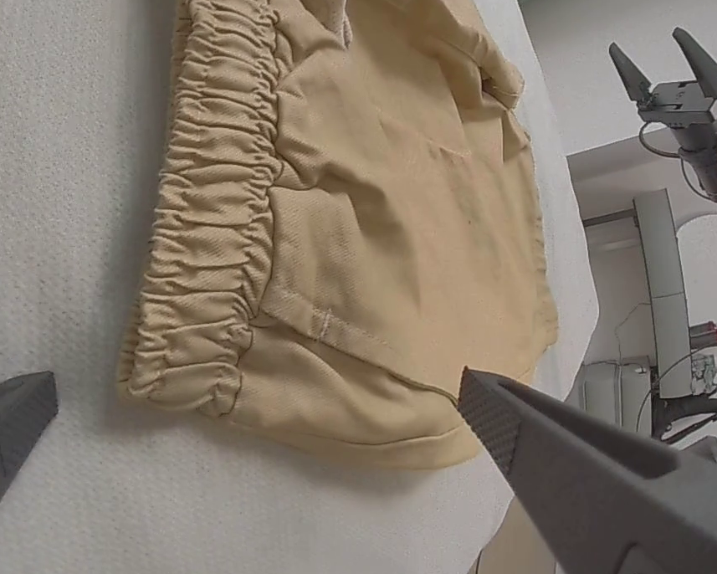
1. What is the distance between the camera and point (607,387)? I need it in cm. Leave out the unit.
236.8
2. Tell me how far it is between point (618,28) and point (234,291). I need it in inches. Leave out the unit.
88.3
